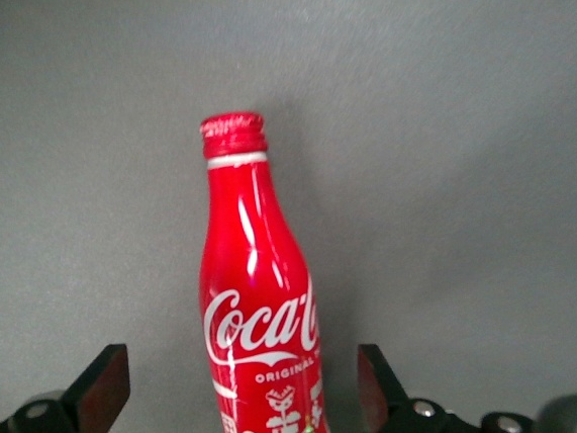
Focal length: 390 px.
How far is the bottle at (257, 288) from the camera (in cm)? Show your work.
True size ≈ 4.7 cm
Edge pixels: (199, 296), (312, 282)
Size in pixels = sqrt((312 - 199)^2 + (296 - 282)^2) = 114 px
Depth = focal length * true size / size in pixels = 390 * 4.7 / 114 = 16.1 cm
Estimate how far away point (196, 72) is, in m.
0.20
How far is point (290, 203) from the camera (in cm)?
20.1
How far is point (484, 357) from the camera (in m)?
0.20
